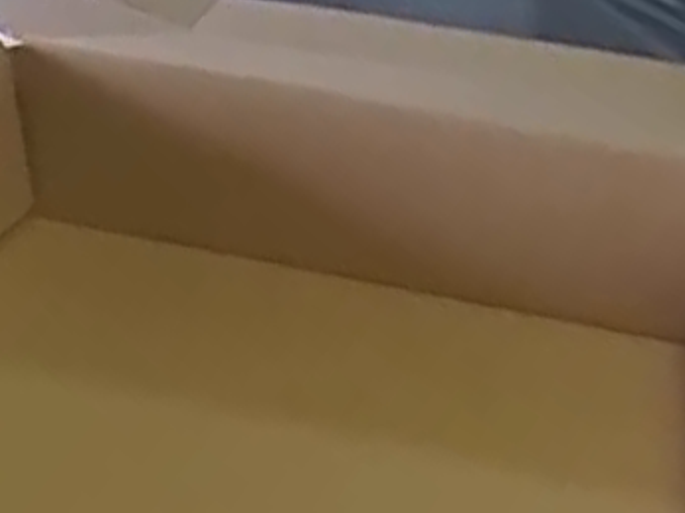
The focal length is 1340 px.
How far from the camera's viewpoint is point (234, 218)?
22.88 inches

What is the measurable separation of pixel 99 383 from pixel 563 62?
433mm

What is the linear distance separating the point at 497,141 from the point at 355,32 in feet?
1.16

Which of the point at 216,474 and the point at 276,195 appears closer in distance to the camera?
the point at 216,474

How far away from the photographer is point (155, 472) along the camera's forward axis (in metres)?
0.47

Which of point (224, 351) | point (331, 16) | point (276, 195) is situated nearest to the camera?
point (224, 351)

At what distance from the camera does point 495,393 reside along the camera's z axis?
1.671ft

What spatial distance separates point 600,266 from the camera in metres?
0.55

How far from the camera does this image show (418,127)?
1.785 ft

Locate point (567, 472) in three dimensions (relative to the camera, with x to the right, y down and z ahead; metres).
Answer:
(0.078, 0.075, 0.477)

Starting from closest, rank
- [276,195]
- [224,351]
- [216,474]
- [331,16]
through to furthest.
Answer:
[216,474]
[224,351]
[276,195]
[331,16]

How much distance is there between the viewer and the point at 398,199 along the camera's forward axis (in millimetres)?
557

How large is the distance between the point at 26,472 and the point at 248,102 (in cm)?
18.4

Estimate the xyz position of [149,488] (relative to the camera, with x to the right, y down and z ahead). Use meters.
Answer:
(-0.068, 0.081, 0.468)

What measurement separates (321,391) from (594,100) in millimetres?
404

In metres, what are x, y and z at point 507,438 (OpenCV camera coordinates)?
(0.058, 0.065, 0.484)

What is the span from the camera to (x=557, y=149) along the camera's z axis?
0.53 metres

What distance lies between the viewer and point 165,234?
589mm

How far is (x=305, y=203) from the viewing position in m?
0.57

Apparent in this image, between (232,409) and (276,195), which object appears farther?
(276,195)

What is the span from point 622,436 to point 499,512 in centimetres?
6.3

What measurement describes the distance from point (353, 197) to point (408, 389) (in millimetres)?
98

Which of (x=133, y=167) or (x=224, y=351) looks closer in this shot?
(x=224, y=351)
